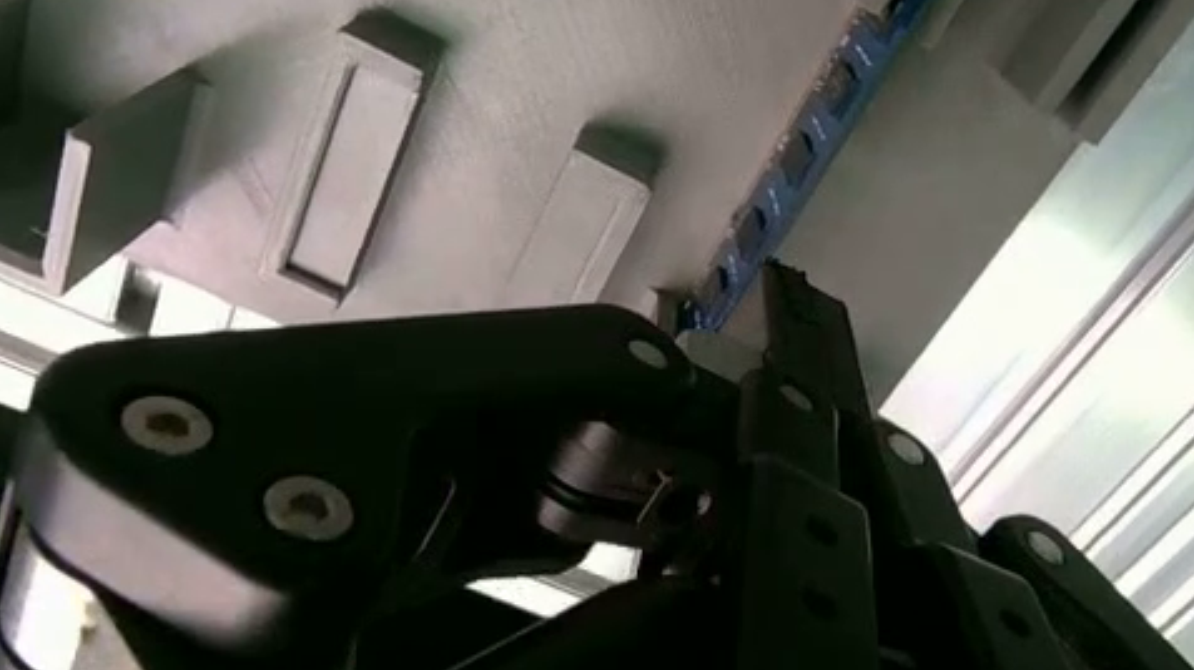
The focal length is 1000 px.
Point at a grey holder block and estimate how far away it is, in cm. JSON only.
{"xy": [375, 89], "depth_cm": 18.5}
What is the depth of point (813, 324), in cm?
15.0
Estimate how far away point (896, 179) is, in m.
0.20
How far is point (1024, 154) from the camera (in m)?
0.20
